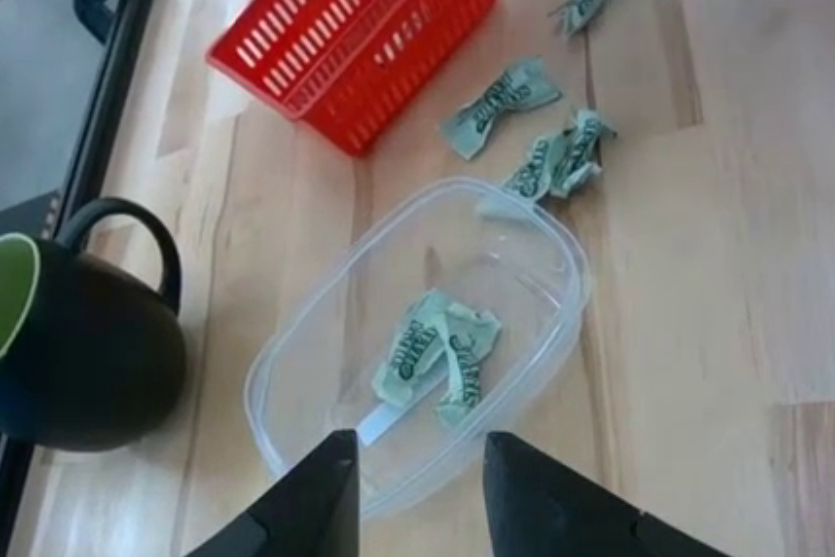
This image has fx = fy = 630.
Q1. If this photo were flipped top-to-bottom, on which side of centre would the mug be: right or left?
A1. left

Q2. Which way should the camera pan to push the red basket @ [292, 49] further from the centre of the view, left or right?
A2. right

